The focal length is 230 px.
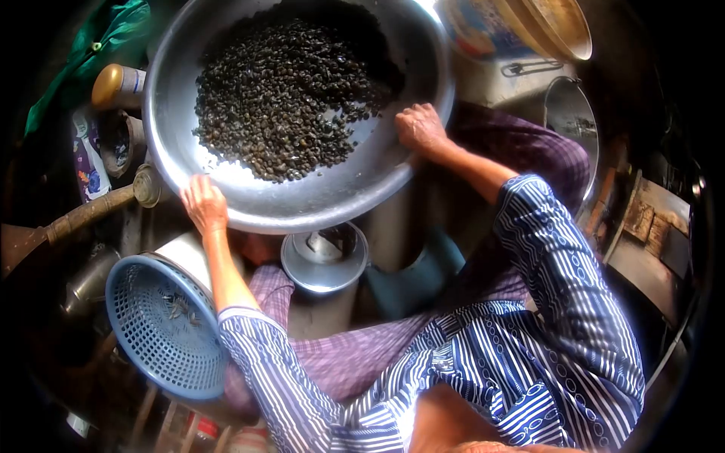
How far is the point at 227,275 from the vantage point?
32.7 cm

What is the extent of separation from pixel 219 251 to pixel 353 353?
0.934ft

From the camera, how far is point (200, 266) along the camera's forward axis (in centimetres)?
40.6

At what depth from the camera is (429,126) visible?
36.5 cm

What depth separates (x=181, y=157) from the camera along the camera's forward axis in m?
0.37

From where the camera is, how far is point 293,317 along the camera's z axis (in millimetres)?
768

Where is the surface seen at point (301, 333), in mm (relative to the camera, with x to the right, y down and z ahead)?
(-198, 377, 804)

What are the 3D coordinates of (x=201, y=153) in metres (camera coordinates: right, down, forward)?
(-0.372, -0.197, 0.455)

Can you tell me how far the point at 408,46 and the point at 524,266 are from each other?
0.53 m

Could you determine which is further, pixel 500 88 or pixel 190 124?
pixel 500 88

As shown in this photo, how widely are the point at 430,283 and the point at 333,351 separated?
0.883 ft

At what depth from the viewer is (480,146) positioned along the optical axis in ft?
1.25

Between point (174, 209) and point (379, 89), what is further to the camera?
point (174, 209)

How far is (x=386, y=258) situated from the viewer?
0.69 metres

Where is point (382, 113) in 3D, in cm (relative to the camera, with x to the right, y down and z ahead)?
(7.2, -29.8, 51.9)

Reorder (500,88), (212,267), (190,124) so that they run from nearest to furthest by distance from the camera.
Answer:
(212,267) < (190,124) < (500,88)

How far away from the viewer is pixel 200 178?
1.203 ft

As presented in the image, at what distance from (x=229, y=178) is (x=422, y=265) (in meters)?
0.51

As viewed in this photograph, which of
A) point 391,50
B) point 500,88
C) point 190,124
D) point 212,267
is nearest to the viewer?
point 212,267

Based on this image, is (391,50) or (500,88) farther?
(500,88)

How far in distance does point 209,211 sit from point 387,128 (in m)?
0.44

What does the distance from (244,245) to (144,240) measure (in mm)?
432

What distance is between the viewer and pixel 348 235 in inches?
25.31
